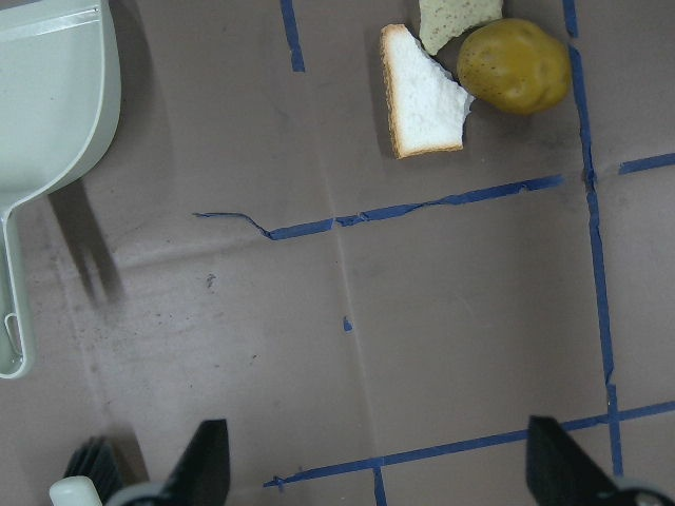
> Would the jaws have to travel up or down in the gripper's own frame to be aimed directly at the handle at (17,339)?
Down
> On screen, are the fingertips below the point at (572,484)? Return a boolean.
False
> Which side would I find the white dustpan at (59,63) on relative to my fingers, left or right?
Left
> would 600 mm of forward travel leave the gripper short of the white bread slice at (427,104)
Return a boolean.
False
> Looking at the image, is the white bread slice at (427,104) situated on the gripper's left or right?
Right
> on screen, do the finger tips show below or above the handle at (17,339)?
Below
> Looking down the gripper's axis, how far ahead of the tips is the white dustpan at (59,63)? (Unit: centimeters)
27.9 cm
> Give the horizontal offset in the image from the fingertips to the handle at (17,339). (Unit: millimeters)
Left by 262 mm
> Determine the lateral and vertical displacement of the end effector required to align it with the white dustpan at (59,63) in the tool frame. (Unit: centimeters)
Left by 25.2 cm / up by 19.0 cm
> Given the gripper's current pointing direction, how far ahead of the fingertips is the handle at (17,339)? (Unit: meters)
0.215 m
